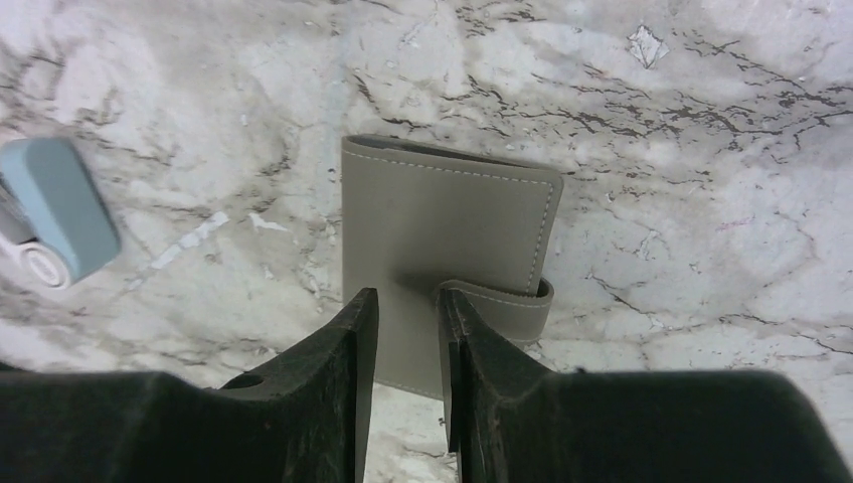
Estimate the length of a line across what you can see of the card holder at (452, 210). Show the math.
True size ≈ 7.8 cm
Edges: (343, 261), (544, 279)
Size in pixels = √((544 - 343)² + (279 - 261)²) = 202 px
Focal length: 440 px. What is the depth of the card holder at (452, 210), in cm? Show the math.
Depth = focal length × true size / size in pixels = 440 × 7.8 / 202 = 17.0 cm
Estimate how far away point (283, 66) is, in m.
0.156
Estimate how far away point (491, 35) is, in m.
0.135
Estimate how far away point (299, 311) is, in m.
0.210
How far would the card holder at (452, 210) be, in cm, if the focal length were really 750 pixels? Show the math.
Depth = focal length × true size / size in pixels = 750 × 7.8 / 202 = 29.0 cm
